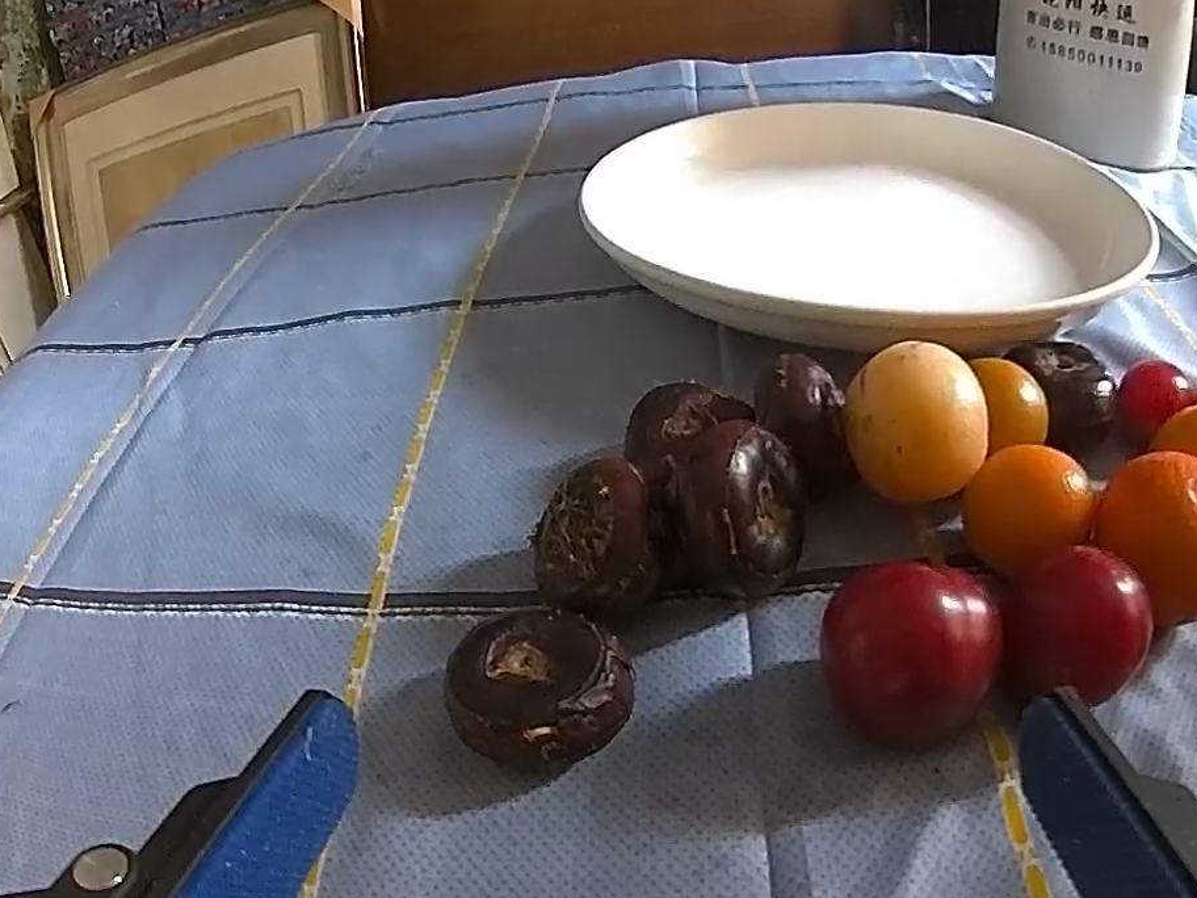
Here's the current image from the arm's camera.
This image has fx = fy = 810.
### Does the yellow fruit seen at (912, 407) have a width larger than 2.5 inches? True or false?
False.

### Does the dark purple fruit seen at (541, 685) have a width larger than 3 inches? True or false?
False.

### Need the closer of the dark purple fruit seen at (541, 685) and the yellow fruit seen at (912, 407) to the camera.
The dark purple fruit is closer to the camera.

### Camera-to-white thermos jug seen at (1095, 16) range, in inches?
It's about 15.5 inches away.

